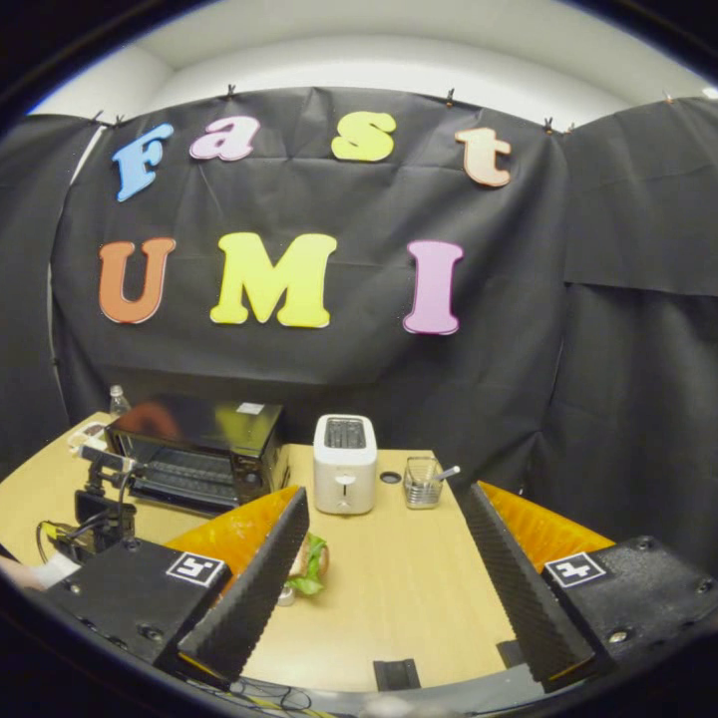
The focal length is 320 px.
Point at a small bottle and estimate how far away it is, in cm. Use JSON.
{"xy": [120, 407], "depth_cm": 55.6}
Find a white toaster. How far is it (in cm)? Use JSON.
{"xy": [346, 452], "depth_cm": 55.0}
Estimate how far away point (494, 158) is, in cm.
77.4
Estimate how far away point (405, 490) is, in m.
0.644
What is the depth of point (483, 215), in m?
0.812
